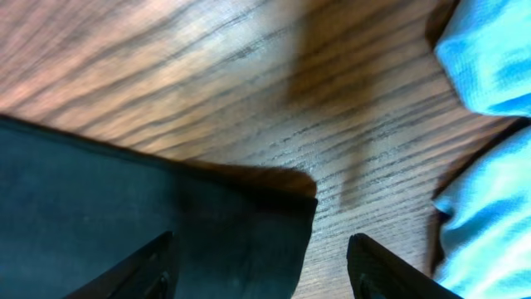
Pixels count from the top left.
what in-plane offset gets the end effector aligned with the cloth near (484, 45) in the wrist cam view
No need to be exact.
You'd go 6 centimetres right and 7 centimetres up.
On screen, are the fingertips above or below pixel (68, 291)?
In the photo, the fingertips are above pixel (68, 291).
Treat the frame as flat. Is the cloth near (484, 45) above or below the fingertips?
In the frame, the cloth near (484, 45) is above the fingertips.
